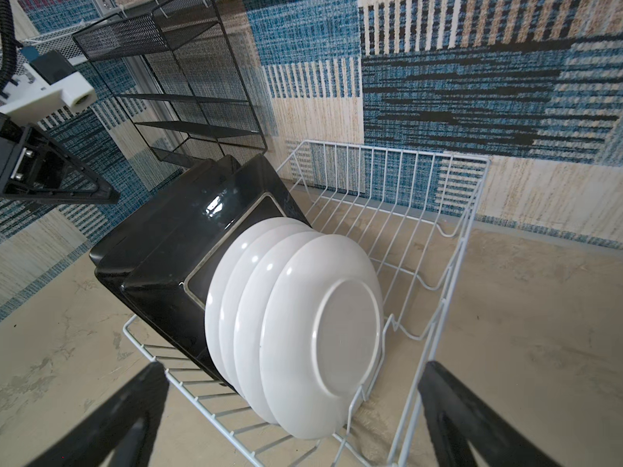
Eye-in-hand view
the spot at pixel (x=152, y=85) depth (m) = 0.710
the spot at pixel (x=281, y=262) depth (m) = 0.261
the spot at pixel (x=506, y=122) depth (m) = 0.393
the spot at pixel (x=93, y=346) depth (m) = 0.447
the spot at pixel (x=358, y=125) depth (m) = 0.508
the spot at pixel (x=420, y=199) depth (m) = 0.538
